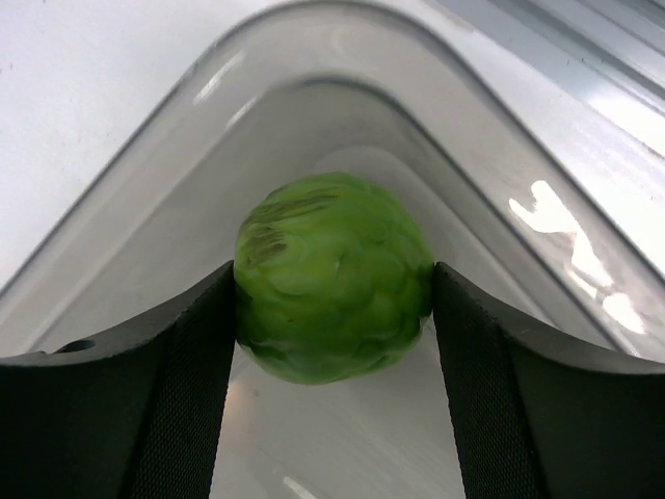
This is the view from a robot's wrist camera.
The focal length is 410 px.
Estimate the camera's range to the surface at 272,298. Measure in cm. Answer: 11.9
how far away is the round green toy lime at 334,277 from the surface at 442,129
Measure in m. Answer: 0.081
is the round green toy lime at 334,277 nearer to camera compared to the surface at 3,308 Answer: Yep.
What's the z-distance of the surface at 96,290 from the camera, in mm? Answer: 195
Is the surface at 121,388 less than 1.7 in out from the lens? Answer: Nope.
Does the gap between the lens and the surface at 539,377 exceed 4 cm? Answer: Yep.
